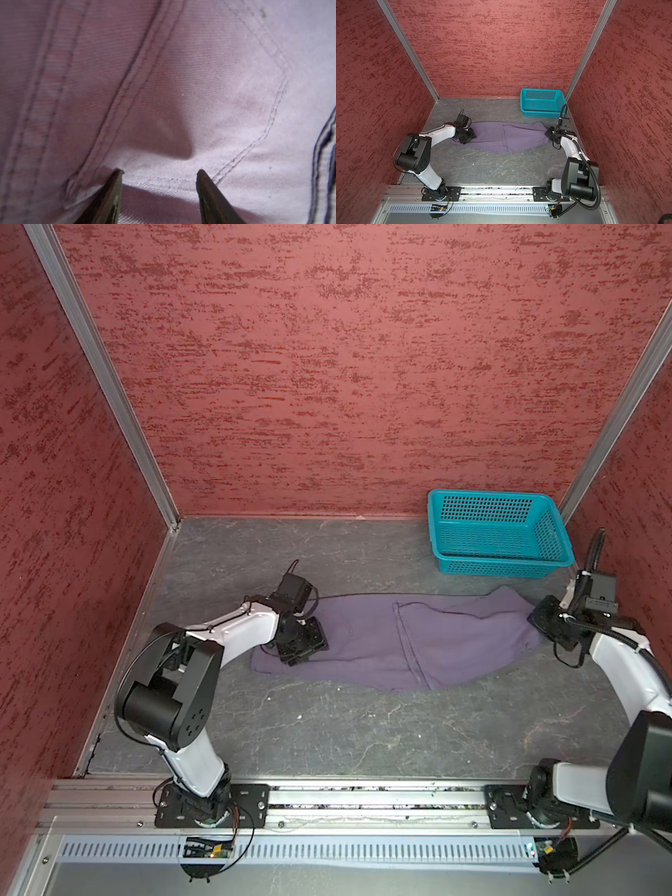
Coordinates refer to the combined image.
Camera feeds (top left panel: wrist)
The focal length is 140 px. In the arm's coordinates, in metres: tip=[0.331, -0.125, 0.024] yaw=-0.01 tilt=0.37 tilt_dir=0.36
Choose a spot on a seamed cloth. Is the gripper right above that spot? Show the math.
Seamed cloth: at (198, 82)
Going straight down, the gripper lands at: (156, 169)
Gap right in the picture ≈ 0.031 m
Gap up in the picture ≈ 0.057 m
Picture right, in the arm's axes = (cos(yaw), sin(yaw)) = (cos(-0.01), sin(-0.01)) = (1.000, -0.010)
Picture up, in the arm's axes = (-sin(yaw), cos(yaw)) = (0.010, 1.000)
Move = gap right · picture right + gap up · picture up = 0.031 · (1.000, -0.010) + 0.057 · (0.010, 1.000) = (0.032, 0.057) m
Target = tip + move = (0.331, -0.125) + (0.032, 0.057) = (0.363, -0.068) m
Length of the move = √(0.032² + 0.057²) = 0.065 m
Lined up (within 0.02 m)? 0.065 ≥ 0.02, so no
